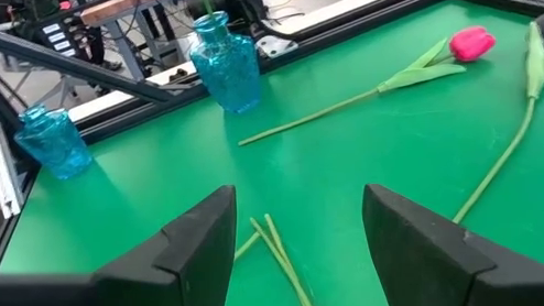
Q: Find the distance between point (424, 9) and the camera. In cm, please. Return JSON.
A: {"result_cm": 59.1}
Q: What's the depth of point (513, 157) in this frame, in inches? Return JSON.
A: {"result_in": 12.2}
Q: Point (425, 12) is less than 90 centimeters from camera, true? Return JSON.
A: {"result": true}
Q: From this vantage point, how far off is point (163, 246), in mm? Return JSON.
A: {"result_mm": 68}
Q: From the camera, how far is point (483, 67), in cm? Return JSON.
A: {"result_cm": 42.0}
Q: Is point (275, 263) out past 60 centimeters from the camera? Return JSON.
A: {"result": false}
